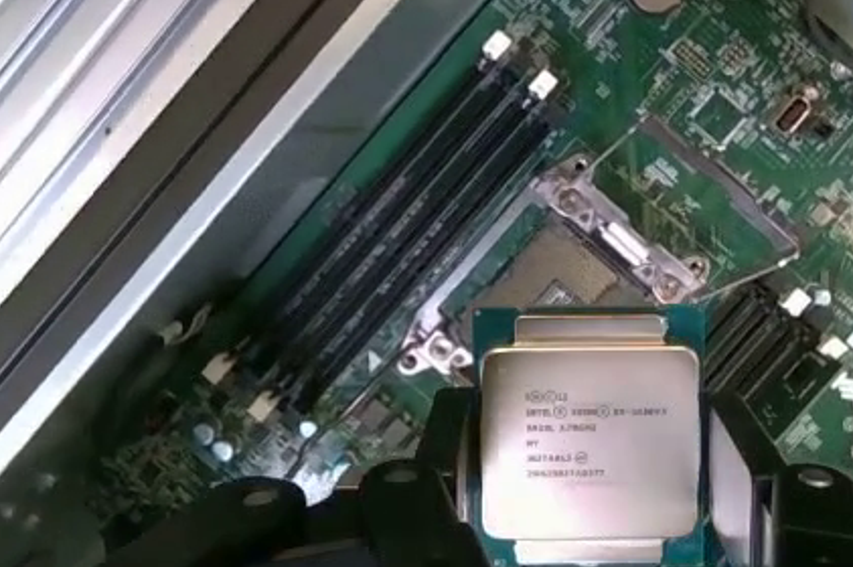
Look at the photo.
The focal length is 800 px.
(1) Would you mind estimating how wide the cpu is, in cm? Answer in a sentence.
Solution: The width across the cpu works out to 3.7cm.
(2) Where along the depth axis is the cpu, counting from the camera, in cm? Answer in a sentence.
Solution: In this image, the depth of the cpu is roughly 13.5cm.
(3) Estimate how far from the lens the socket is. In cm, please. Answer in a sentence.
Solution: Looking through the camera, the socket is about 28.5cm away.
